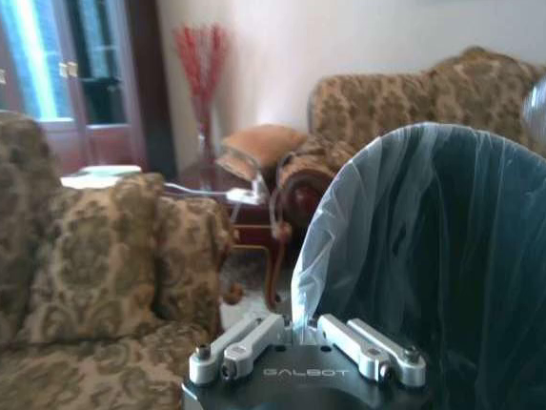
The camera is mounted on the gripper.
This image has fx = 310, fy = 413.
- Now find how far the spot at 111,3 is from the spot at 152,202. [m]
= 1.503
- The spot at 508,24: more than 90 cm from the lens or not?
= Yes
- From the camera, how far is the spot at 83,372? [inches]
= 34.6
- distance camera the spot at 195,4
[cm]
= 236.4
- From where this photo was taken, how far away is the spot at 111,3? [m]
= 2.044
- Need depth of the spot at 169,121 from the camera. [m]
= 2.577
